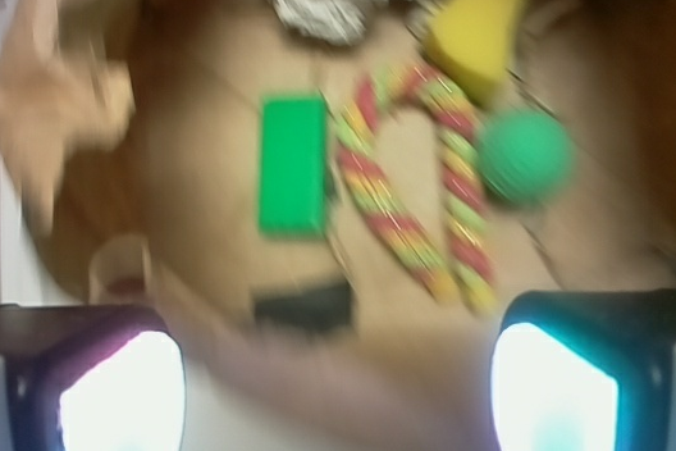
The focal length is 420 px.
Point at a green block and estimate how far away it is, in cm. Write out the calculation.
Location: (292, 136)
Opposite edges: (292, 96), (292, 235)
Size in the image = 235 - 96 = 139 px
Physical size: about 6.3 cm
Distance = focal length * physical size / size in the image = 420 * 6.3 / 139 = 19.0 cm
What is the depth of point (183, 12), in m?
0.215
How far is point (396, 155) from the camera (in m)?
0.211
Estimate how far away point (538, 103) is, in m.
0.209
